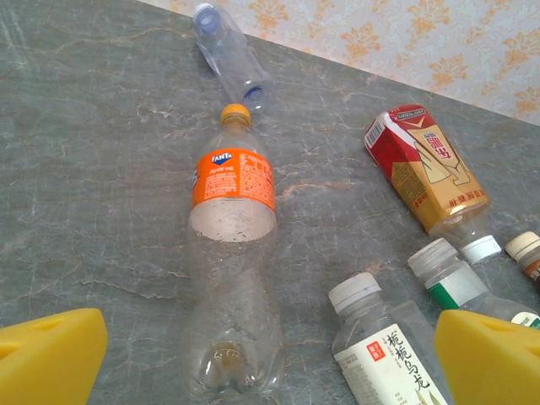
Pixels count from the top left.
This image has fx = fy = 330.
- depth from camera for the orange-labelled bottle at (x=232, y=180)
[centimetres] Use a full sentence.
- Looking through the camera, the orange-labelled bottle at (x=232, y=180) is about 25 centimetres away.
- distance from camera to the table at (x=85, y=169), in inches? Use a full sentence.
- The depth of the table at (x=85, y=169) is 12 inches.
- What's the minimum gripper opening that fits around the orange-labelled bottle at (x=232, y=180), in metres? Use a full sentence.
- Edge to edge, the orange-labelled bottle at (x=232, y=180) spans 0.06 metres.
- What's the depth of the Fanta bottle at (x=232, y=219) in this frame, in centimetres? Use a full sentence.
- Along the camera's viewing axis, the Fanta bottle at (x=232, y=219) is 23 centimetres out.
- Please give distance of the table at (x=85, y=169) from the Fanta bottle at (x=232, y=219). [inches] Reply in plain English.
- Straight-line distance, the table at (x=85, y=169) to the Fanta bottle at (x=232, y=219): 7 inches.
